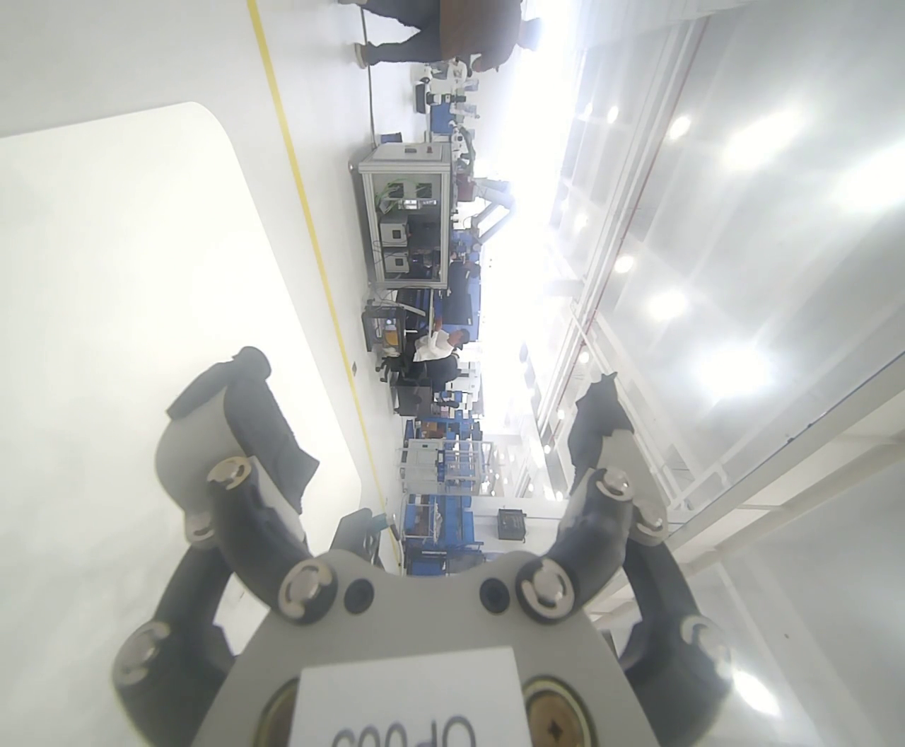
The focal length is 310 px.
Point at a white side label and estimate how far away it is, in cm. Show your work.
Position in the image: (463, 699)
Endpoints: (298, 697), (522, 697)
Apparent size = 522 − 298 = 224 px
True size ≈ 3.9 cm
Depth = focal length × true size ÷ apparent size = 310 × 3.9 ÷ 224 = 5.4 cm
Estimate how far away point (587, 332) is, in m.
6.106
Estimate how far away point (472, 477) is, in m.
5.982
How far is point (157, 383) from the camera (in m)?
0.289
